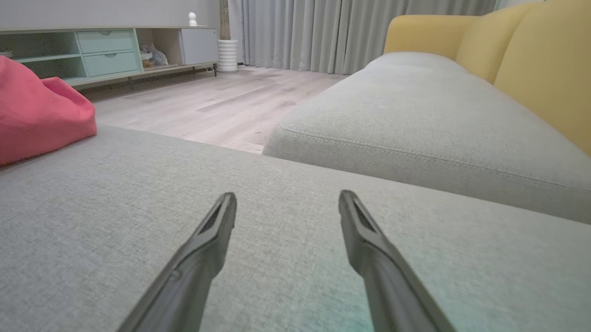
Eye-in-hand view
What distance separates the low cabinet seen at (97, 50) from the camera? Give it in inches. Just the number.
68.1

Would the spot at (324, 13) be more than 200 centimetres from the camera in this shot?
Yep.

